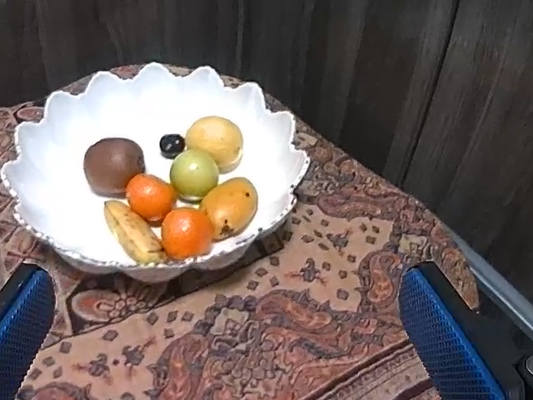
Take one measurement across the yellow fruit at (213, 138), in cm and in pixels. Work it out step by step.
Physical size ≈ 5.9 cm
Edge pixels: (193, 123), (240, 157)
Size in the image = √((240 − 193)² + (157 − 123)²) = 58 px
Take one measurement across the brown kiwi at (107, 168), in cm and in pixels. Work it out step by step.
Physical size ≈ 6.1 cm
Edge pixels: (84, 171), (145, 164)
Size in the image = √((145 − 84)² + (171 − 164)²) = 61 px
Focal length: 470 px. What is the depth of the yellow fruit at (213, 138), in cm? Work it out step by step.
Distance from the camera = focal length × physical size ÷ size in the image = 470 × 5.9 ÷ 58 = 47.8 cm
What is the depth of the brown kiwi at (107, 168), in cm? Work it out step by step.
Distance from the camera = focal length × physical size ÷ size in the image = 470 × 6.1 ÷ 61 = 47.0 cm
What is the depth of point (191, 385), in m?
0.315
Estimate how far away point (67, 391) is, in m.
0.302
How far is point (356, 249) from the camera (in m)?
0.425
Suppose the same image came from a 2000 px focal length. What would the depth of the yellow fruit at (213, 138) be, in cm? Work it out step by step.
Distance from the camera = focal length × physical size ÷ size in the image = 2000 × 5.9 ÷ 58 = 203.4 cm
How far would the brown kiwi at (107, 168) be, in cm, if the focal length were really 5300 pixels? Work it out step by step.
Distance from the camera = focal length × physical size ÷ size in the image = 5300 × 6.1 ÷ 61 = 530.0 cm
